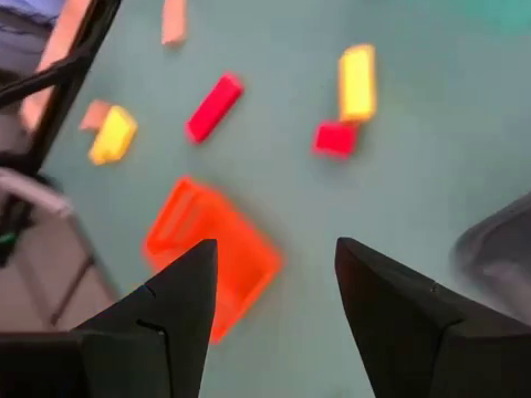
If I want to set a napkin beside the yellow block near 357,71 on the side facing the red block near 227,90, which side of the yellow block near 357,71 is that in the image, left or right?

left

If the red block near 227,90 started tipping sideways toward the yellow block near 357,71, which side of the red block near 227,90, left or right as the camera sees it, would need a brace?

right

